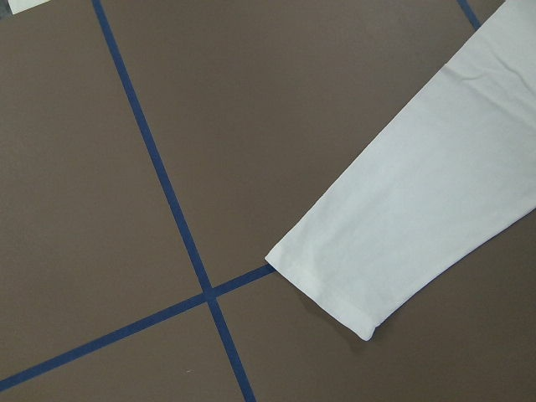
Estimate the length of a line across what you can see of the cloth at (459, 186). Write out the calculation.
Actual span ≈ 16.1 cm
Edge pixels: (391, 121), (503, 228)
Span in the image = √((503 − 391)² + (228 − 121)²) = 155 px
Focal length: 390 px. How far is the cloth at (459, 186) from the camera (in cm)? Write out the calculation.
Distance from the camera = focal length × actual span / span in the image = 390 × 16.1 / 155 = 40.5 cm
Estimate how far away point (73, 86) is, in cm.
44.3
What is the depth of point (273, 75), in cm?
44.3
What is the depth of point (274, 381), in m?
0.38
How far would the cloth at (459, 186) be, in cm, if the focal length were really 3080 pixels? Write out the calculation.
Distance from the camera = focal length × actual span / span in the image = 3080 × 16.1 / 155 = 319.9 cm
